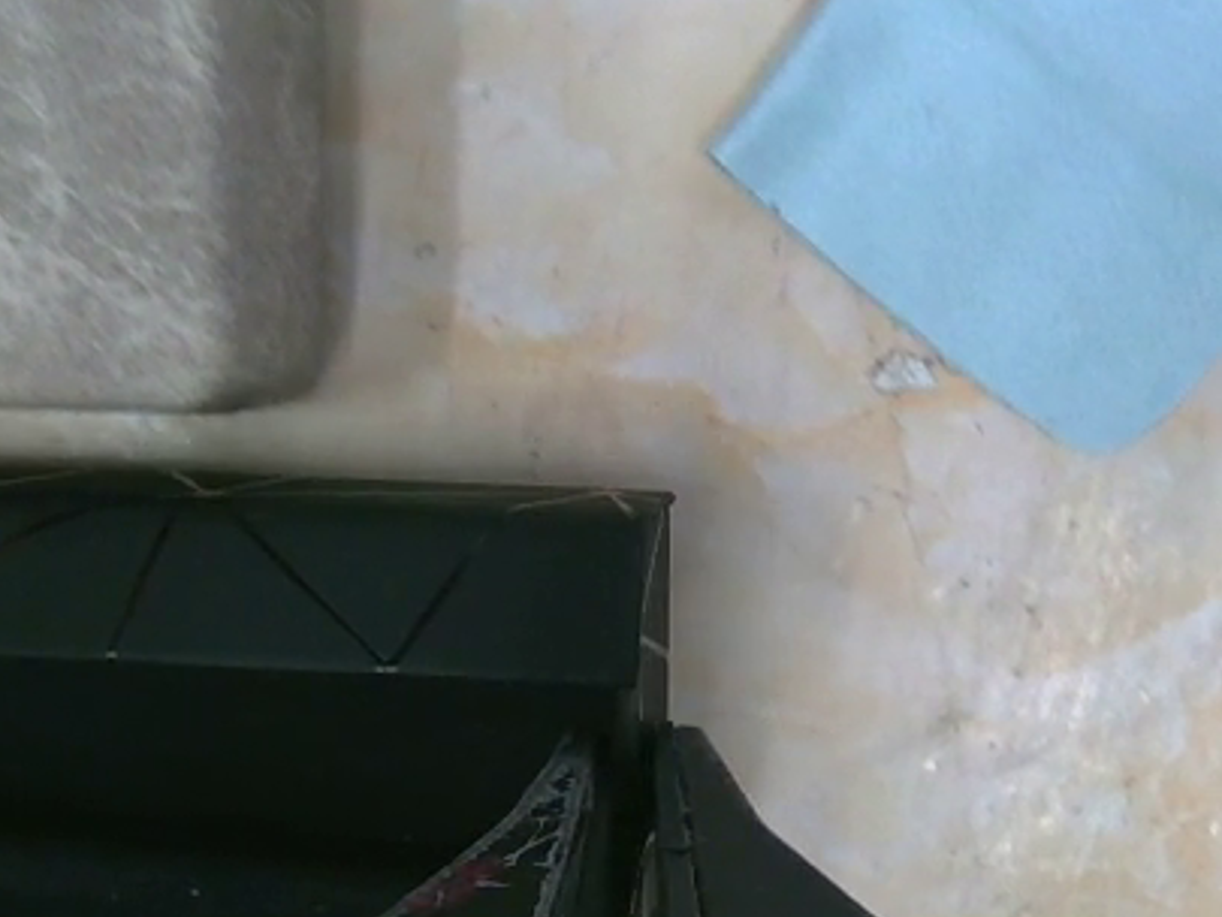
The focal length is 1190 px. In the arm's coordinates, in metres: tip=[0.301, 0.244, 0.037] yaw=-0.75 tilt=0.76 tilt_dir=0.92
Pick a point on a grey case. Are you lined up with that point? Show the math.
Grey case: pixel (19, 79)
Going straight down, the gripper lands at: (659, 706)
Error right in the picture ≈ -0.069 m
Error up in the picture ≈ 0.077 m
Picture right, in the arm's axes = (cos(yaw), sin(yaw)) = (cos(-0.75), sin(-0.75)) = (0.732, -0.682)
Picture up, in the arm's axes = (-sin(yaw), cos(yaw)) = (0.682, 0.732)
Move = error right × picture right + error up × picture up = -0.069 × (0.732, -0.682) + 0.077 × (0.682, 0.732) = (0.002, 0.103) m
Goal = tip + move = (0.301, 0.244) + (0.002, 0.103) = (0.303, 0.347) m
Distance to move = √(0.002² + 0.103²) = 0.103 m
Lined up (within 0.02 m)? 0.103 ≥ 0.02, so no
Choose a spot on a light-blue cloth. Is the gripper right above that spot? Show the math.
Light-blue cloth: pixel (1099, 85)
Going straight down, the gripper lands at: (659, 706)
Error right in the picture ≈ 0.056 m
Error up in the picture ≈ 0.085 m
Picture right, in the arm's axes = (cos(yaw), sin(yaw)) = (cos(-0.75), sin(-0.75)) = (0.732, -0.682)
Picture up, in the arm's axes = (-sin(yaw), cos(yaw)) = (0.682, 0.732)
Move = error right × picture right + error up × picture up = 0.056 × (0.732, -0.682) + 0.085 × (0.682, 0.732) = (0.099, 0.024) m
Goal = tip + move = (0.301, 0.244) + (0.099, 0.024) = (0.400, 0.268) m
Distance to move = √(0.099² + 0.024²) = 0.102 m
Lined up (within 0.02 m)? 0.102 ≥ 0.02, so no
